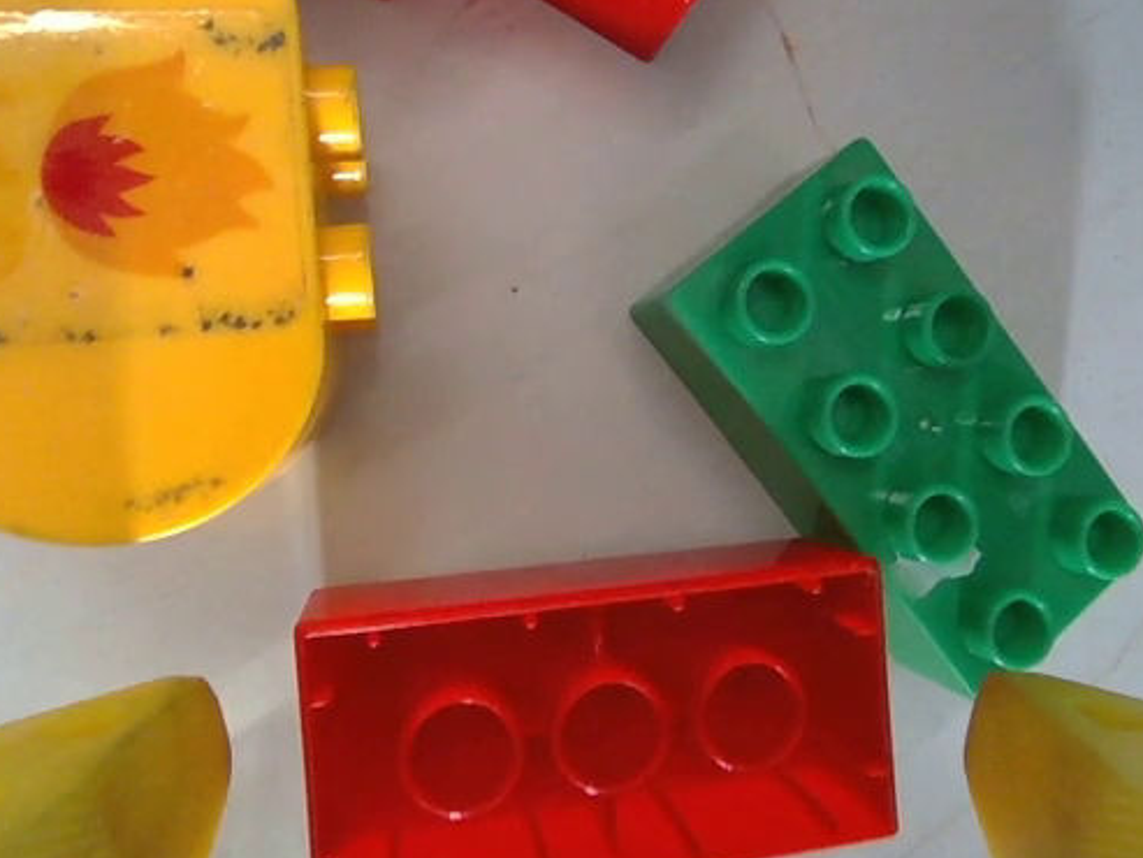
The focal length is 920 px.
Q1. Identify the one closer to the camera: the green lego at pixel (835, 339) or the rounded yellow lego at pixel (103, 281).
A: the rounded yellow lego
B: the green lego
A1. A

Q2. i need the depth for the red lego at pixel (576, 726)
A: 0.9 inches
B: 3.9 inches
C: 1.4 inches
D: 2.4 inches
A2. B

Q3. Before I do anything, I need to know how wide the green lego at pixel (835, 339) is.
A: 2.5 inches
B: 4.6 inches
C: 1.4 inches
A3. C

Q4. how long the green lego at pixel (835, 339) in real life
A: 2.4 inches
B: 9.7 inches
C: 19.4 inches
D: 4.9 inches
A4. A

